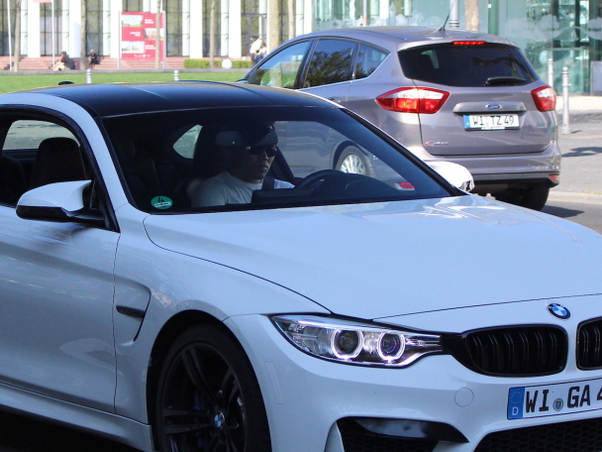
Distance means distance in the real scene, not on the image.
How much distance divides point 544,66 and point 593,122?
5.48 meters

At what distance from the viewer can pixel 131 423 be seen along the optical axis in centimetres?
531

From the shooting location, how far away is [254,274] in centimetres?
488

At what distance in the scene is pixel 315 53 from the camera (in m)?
15.0

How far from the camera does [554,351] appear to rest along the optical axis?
15.6ft

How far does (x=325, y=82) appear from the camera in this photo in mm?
14572

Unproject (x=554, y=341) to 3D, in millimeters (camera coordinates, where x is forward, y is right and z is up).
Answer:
(4742, 774, -351)

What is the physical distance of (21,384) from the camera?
5.82m

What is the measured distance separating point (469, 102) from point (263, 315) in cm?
922

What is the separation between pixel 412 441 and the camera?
15.5 feet

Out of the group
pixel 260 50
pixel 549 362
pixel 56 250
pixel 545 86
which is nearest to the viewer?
pixel 549 362

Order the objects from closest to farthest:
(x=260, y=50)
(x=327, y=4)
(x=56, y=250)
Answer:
(x=56, y=250) < (x=327, y=4) < (x=260, y=50)

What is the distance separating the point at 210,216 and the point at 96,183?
20.4 inches

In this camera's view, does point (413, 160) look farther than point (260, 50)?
No

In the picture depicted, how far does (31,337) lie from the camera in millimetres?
5724

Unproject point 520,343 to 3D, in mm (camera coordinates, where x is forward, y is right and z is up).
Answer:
(4711, 664, -355)

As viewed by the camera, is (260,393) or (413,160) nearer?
(260,393)

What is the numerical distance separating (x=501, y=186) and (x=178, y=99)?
829 centimetres

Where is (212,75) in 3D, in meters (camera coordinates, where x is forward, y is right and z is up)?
(59.78, -3.41, 5.77)

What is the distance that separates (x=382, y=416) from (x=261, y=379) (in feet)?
1.28

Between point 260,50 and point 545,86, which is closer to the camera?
point 545,86

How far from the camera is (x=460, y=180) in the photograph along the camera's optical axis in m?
6.49

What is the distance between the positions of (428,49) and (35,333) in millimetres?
8831
